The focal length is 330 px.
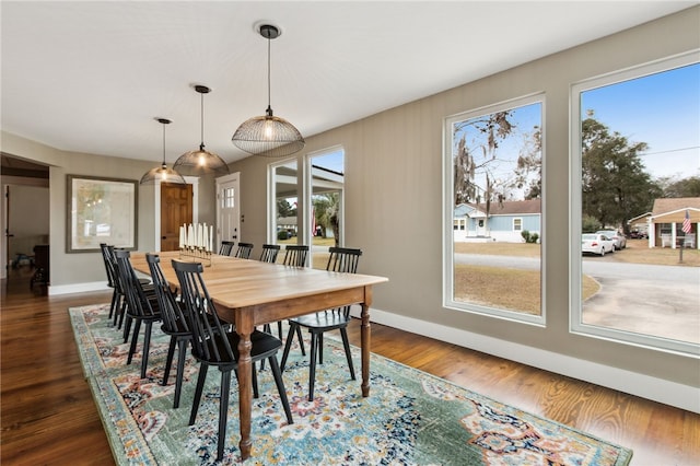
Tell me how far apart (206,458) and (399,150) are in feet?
10.5

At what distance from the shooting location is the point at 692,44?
2072 mm

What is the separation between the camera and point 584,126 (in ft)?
8.40

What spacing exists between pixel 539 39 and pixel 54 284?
24.7 feet

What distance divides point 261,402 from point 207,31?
248 cm

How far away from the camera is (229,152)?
589 cm

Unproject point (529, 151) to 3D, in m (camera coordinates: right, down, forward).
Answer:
(1.57, -0.71, 2.90)

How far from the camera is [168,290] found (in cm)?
200

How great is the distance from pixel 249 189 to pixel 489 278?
14.9 ft

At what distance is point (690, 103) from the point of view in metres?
2.19

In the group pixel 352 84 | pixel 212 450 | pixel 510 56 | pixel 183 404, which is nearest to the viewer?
pixel 212 450

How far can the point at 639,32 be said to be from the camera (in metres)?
2.25

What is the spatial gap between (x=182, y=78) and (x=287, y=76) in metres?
0.93

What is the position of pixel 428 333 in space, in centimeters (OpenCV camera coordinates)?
(81, 104, 346)

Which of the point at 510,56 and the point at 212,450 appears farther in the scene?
the point at 510,56

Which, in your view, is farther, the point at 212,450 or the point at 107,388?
the point at 107,388

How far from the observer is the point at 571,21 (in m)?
2.19

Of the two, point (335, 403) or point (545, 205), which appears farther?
point (545, 205)

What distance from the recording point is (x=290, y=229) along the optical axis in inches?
209

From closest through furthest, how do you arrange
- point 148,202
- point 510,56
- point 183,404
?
point 183,404 → point 510,56 → point 148,202

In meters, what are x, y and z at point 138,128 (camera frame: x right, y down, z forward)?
(-2.82, -1.39, 4.42)

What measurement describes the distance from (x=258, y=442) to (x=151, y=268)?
1.19 meters

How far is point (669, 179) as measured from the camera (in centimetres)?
227
